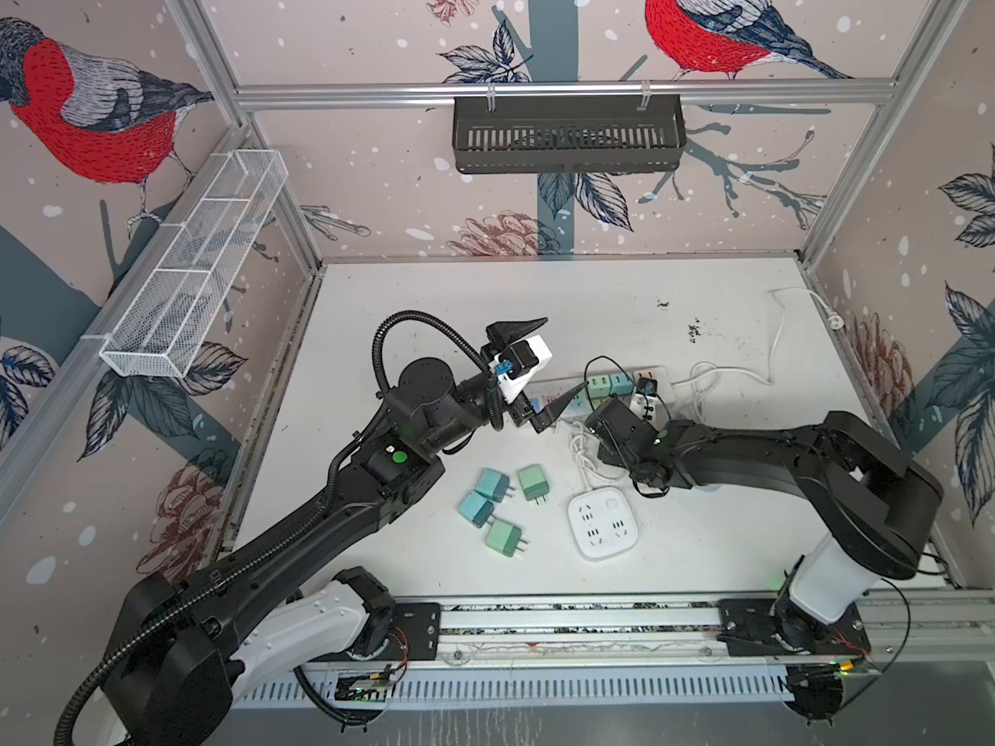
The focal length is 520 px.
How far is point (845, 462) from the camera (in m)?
0.52
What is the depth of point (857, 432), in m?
0.50
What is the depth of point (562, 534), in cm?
83.6
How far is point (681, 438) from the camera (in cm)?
65.2
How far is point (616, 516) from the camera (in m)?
0.83
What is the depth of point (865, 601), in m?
0.78
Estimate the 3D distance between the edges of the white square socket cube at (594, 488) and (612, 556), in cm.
10.3
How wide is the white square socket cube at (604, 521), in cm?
10.7
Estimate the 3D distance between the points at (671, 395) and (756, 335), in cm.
25.8
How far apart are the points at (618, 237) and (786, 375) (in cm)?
47.2
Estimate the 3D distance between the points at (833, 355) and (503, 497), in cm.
72.1
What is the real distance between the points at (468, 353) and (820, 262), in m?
1.04
